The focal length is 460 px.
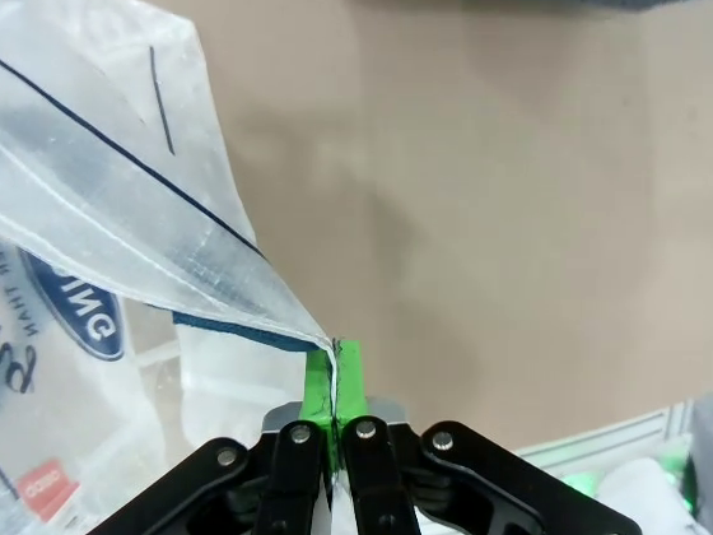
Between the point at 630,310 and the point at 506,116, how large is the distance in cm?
20.5

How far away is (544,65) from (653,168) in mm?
133

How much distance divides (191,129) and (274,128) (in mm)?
60

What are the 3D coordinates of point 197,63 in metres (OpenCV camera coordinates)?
(-0.116, -0.149, 0.300)

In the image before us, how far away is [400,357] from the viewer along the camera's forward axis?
0.362 metres

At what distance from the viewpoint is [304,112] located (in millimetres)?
321

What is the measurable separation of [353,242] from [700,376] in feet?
1.288

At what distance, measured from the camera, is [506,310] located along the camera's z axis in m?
0.357

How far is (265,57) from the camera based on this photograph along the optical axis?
31.4cm

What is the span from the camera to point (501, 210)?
0.340m

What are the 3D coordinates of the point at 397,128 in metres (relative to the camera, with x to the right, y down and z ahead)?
(0.030, -0.102, 0.326)

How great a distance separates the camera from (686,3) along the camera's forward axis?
0.298 meters

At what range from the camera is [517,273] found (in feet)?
1.149

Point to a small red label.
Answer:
(45, 489)

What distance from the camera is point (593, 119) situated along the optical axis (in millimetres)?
325

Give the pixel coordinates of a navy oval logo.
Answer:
(70, 303)
